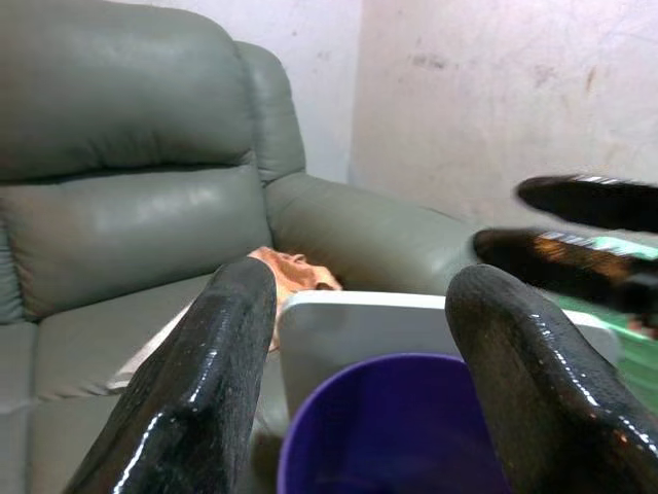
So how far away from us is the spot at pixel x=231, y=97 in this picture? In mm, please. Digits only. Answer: 948
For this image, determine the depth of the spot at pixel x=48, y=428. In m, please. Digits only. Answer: 0.528
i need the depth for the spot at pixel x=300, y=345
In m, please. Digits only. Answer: 0.464
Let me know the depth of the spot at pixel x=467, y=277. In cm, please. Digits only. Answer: 9.5
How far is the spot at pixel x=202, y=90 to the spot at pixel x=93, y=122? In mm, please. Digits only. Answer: 225
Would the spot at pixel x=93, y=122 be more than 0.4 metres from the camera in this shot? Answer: yes
